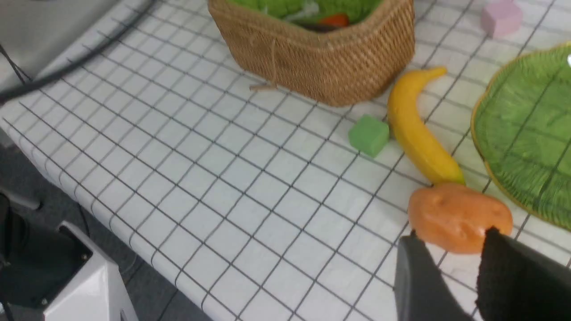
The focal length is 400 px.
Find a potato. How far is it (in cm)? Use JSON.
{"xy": [459, 216], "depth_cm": 36.6}
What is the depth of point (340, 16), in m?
0.568
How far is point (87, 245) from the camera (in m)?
0.549
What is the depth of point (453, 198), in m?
0.377
